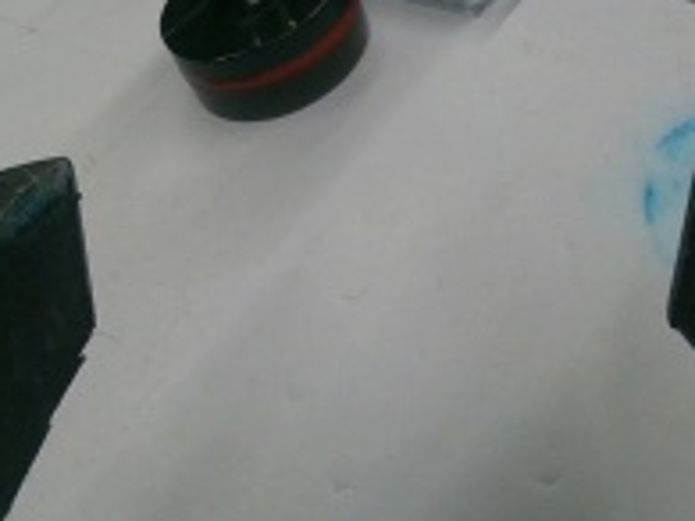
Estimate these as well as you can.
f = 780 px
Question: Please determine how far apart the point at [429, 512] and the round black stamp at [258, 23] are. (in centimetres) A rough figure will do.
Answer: 12 cm

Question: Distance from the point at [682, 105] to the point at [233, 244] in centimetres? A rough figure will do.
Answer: 10 cm

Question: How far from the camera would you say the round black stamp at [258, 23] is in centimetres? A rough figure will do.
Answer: 19 cm

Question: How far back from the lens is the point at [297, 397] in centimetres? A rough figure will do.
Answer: 15 cm

